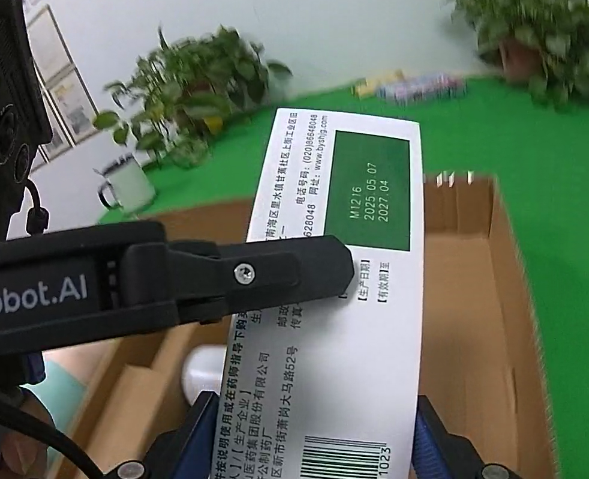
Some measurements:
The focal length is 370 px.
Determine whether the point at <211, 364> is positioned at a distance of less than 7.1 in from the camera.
no
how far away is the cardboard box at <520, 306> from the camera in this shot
That's 9.0 in.
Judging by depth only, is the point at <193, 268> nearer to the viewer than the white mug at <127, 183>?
yes
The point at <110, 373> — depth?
It's roughly 10.4 in from the lens.
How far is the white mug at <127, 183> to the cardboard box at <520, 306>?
Roughly 28.0 in in a straight line.
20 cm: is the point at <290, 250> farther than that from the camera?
no
